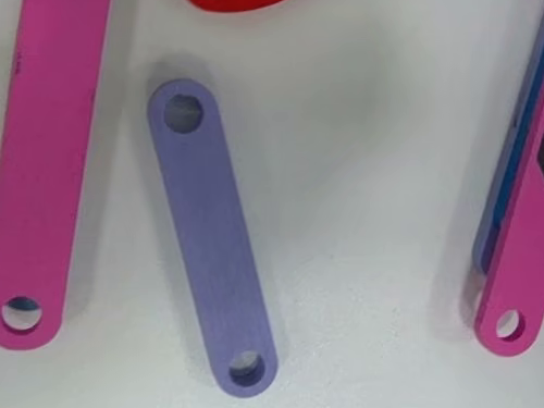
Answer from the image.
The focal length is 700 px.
> how long the purple strip at (185, 119) is?
(A) 24.4 centimeters
(B) 8.7 centimeters
(C) 41.0 centimeters
(D) 14.6 centimeters
(B)
> Not the length, the width: how wide is the purple strip at (185, 119)?
1.8 centimeters
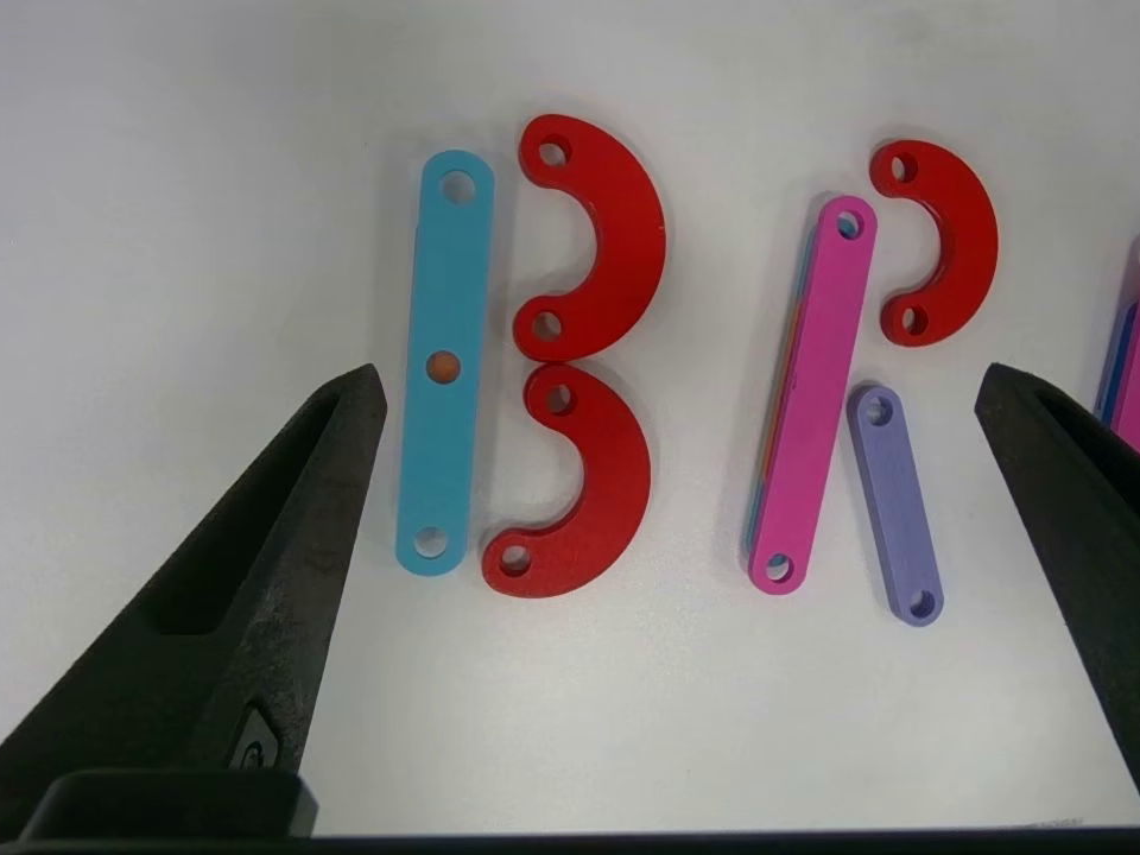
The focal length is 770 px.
> how long the pink strip at (796, 473) is?
(A) 38.4 centimeters
(B) 22.4 centimeters
(C) 7.6 centimeters
(D) 13.1 centimeters
(D)
